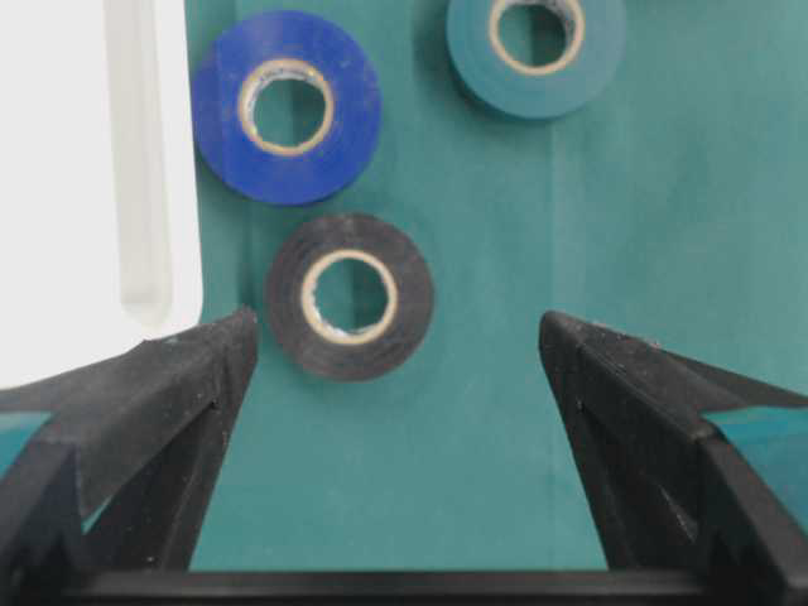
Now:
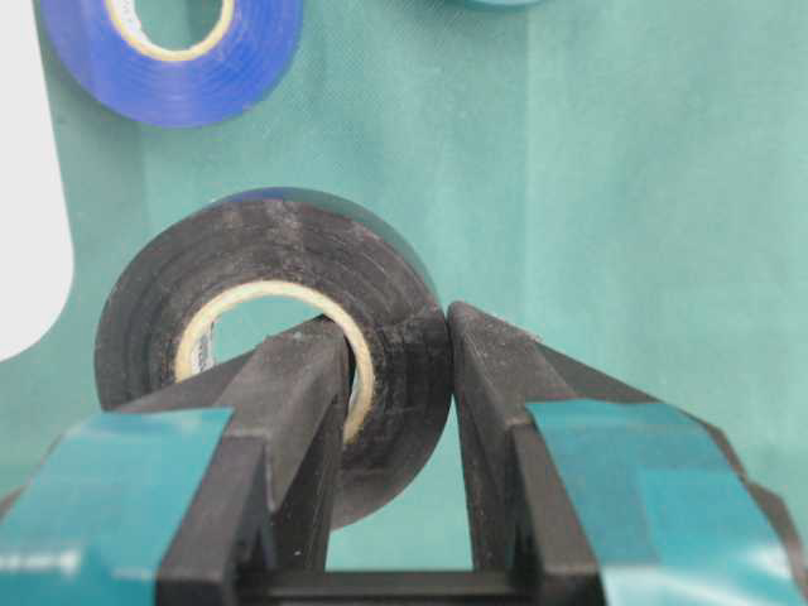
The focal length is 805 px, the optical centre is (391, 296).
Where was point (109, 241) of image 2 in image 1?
[220, 296]
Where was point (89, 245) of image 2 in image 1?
[203, 298]
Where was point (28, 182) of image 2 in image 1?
[176, 237]
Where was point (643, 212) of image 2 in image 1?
[645, 280]
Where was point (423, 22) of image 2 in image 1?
[471, 131]
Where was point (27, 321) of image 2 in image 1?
hidden
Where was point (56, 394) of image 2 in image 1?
hidden
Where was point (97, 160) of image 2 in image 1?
[216, 232]
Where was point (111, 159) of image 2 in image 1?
[227, 231]
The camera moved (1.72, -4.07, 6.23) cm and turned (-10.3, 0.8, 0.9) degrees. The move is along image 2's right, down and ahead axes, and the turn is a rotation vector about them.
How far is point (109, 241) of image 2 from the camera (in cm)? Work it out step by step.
Same point in image 1: (220, 296)
Lens distortion: small
With the camera's turn undone = (220, 296) rotated by (10.3, -0.8, -0.9) degrees = (204, 152)
Shift in x = 204 - 109 = 95 px
Pixels from centre = 204 - 391 = -187 px
Depth = (focal length · move right - pixels from centre · move ahead) / shift = (805 · 1.72 - (-187) · 6.23) / 95 = (1384.6 - (-1165.01)) / 95 = 2549.61 / 95 = 26.8 cm
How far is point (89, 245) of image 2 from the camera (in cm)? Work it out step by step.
Same point in image 1: (203, 298)
Lens distortion: small
With the camera's turn undone = (203, 298) rotated by (10.3, -0.8, -0.9) degrees = (187, 155)
Shift in x = 187 - 89 = 98 px
Pixels from centre = 187 - 391 = -204 px
Depth = (focal length · move right - pixels from centre · move ahead) / shift = (805 · 1.72 - (-204) · 6.23) / 98 = (1384.6 - (-1270.92)) / 98 = 2655.52 / 98 = 27.1 cm
